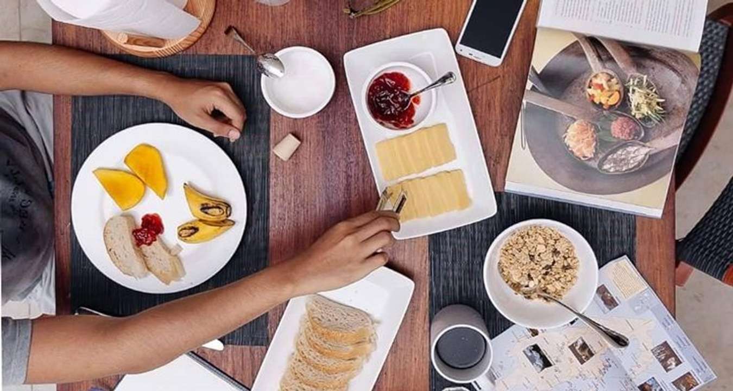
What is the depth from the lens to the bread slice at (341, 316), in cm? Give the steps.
Edges: (306, 311), (375, 336)
Real size parallel to the image plane ≈ 10.3 cm
Size in pixels = √((375 − 306)² + (336 − 311)²) = 73 px
Focal length ≈ 710 px
Distance from the camera = focal length × real size ÷ size in pixels = 710 × 10.3 ÷ 73 = 100.2 cm
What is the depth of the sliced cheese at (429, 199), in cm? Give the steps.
Edges: (389, 190), (462, 172)
Real size parallel to the image plane ≈ 10.6 cm
Size in pixels = √((462 − 389)² + (190 − 172)²) = 75 px
Distance from the camera = focal length × real size ÷ size in pixels = 710 × 10.6 ÷ 75 = 100.3 cm
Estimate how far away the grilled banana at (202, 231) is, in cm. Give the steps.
Edges: (178, 227), (232, 227)
Real size parallel to the image plane ≈ 7.6 cm
Size in pixels = 232 − 178 = 54 px
Distance from the camera = focal length × real size ÷ size in pixels = 710 × 7.6 ÷ 54 = 99.9 cm
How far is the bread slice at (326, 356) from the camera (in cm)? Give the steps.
Edges: (295, 344), (361, 366)
Real size parallel to the image plane ≈ 9.8 cm
Size in pixels = √((361 − 295)² + (366 − 344)²) = 70 px
Distance from the camera = focal length × real size ÷ size in pixels = 710 × 9.8 ÷ 70 = 99.4 cm
